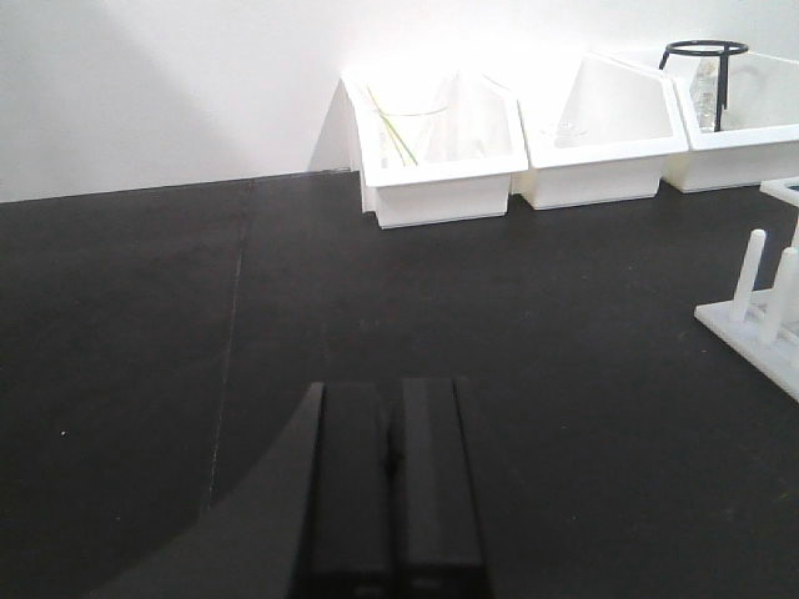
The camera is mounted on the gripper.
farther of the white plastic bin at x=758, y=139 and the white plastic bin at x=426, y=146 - the white plastic bin at x=426, y=146
